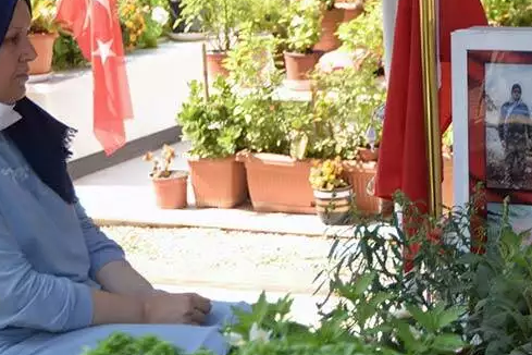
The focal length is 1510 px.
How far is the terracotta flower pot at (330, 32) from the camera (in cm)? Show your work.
Edge pixels: (335, 7), (325, 52)
Actual span ~ 27.1 cm
Span in pixels = sqrt((335 - 325)**2 + (52 - 7)**2) = 46 px
Distance = focal length * actual span / span in pixels = 1510 * 27.1 / 46 = 889.6 cm
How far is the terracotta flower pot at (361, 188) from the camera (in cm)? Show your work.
Edge pixels: (360, 160), (369, 217)
Actual span ~ 24.2 cm
Span in pixels = sqrt((369 - 360)**2 + (217 - 160)**2) = 58 px
Distance = focal length * actual span / span in pixels = 1510 * 24.2 / 58 = 630.0 cm
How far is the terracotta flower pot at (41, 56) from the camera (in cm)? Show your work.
Edge pixels: (44, 32), (43, 75)
Actual span ~ 22.3 cm
Span in pixels = sqrt((44 - 43)**2 + (75 - 32)**2) = 43 px
Distance = focal length * actual span / span in pixels = 1510 * 22.3 / 43 = 783.1 cm
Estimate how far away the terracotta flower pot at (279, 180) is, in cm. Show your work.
Edge pixels: (246, 185), (311, 185)
Actual span ~ 28.0 cm
Span in pixels = 311 - 246 = 65 px
Distance = focal length * actual span / span in pixels = 1510 * 28.0 / 65 = 650.5 cm
